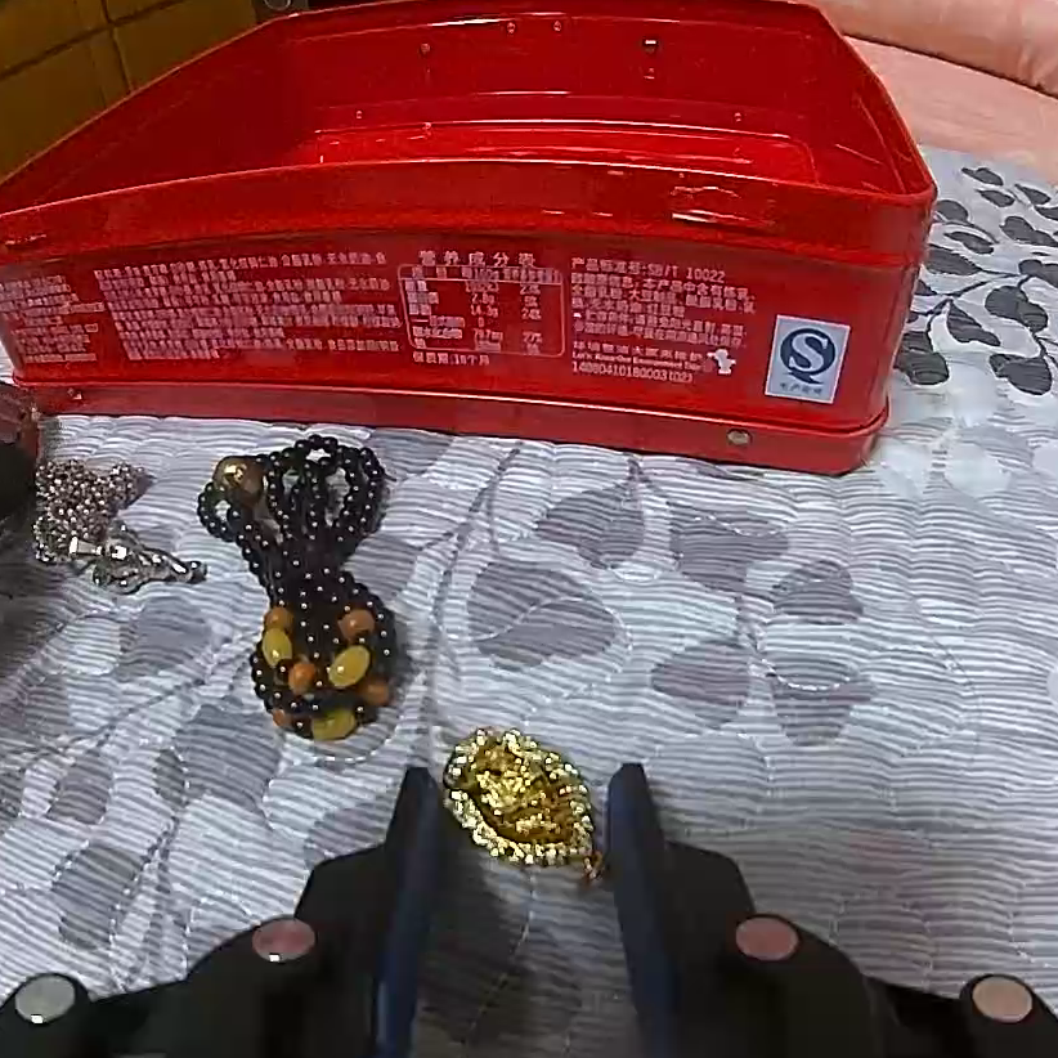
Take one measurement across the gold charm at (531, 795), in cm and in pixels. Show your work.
Real size ≈ 1.9 cm
Endpoints: (513, 861), (545, 747)
Apparent size = √((545 − 513)² + (861 − 747)²) = 118 px
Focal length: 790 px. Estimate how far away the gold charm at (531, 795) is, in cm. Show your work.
Depth = focal length × real size / apparent size = 790 × 1.9 / 118 = 12.7 cm
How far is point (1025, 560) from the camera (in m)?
0.149
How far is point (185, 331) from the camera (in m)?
0.172
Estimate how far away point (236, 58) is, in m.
0.265
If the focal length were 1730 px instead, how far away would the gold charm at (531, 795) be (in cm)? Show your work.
Depth = focal length × real size / apparent size = 1730 × 1.9 / 118 = 27.9 cm
